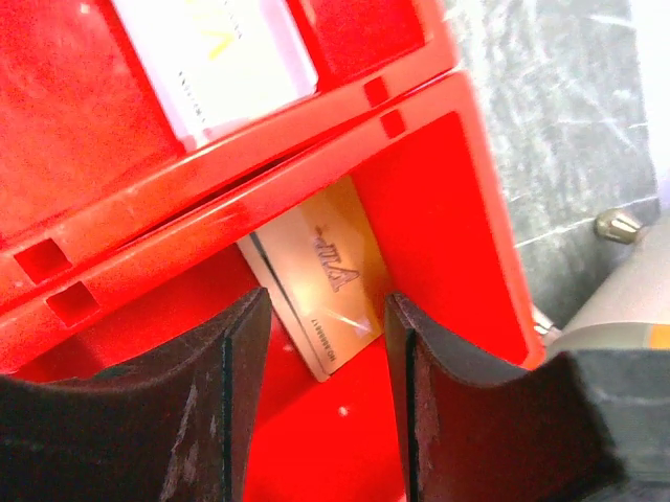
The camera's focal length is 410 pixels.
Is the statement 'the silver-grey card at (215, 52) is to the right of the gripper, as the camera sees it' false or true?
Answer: false
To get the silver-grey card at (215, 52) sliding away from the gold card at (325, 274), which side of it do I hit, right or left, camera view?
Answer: right
